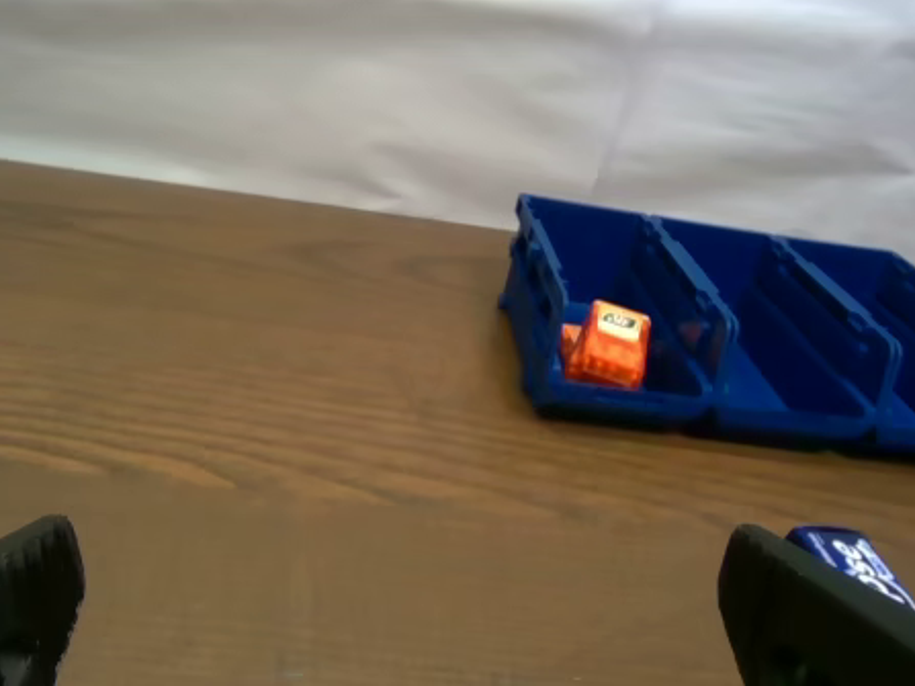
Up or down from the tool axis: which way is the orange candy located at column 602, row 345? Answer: The gripper should go down.
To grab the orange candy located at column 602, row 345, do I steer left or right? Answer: Right, I think.
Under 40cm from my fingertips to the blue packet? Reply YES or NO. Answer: YES
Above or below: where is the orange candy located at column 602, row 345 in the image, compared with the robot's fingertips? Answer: In the image, the orange candy located at column 602, row 345 is above the robot's fingertips.
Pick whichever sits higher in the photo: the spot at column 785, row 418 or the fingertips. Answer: The spot at column 785, row 418 is higher in the photo.
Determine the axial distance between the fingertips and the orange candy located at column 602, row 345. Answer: About 27.9cm.
